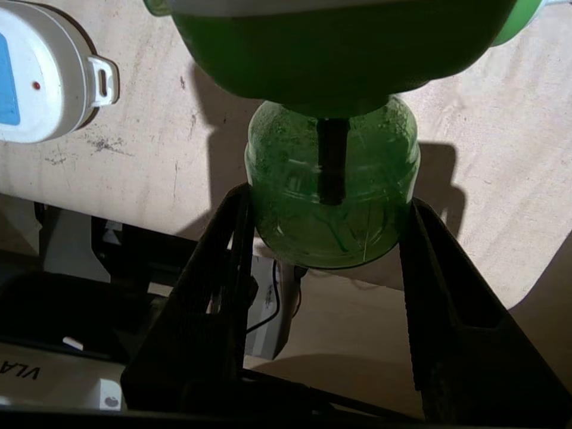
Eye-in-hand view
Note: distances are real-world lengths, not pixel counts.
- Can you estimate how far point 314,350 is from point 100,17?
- 47.7 inches
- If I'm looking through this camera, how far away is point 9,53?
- 5.6 inches
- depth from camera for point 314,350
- 48.9 inches
